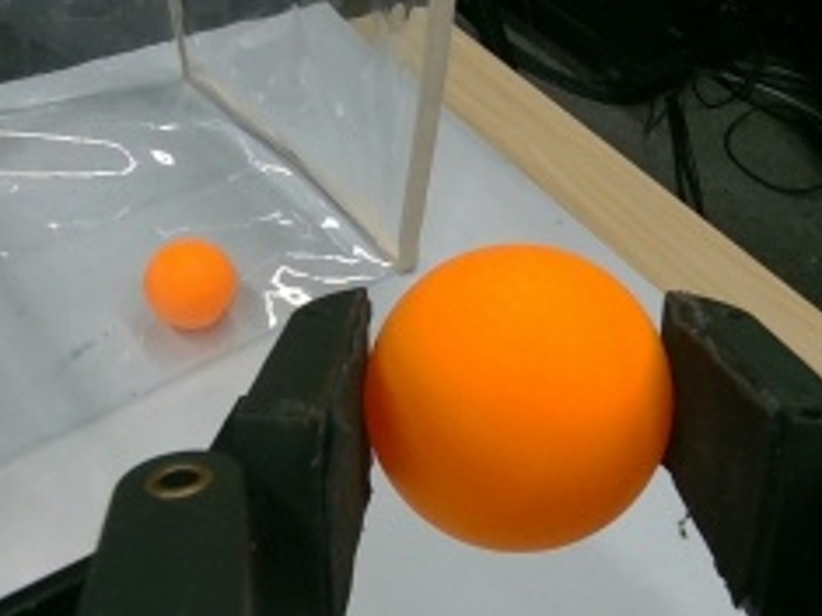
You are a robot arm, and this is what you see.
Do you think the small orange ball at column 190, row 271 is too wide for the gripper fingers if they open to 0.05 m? No.
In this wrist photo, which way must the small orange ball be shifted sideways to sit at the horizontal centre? right
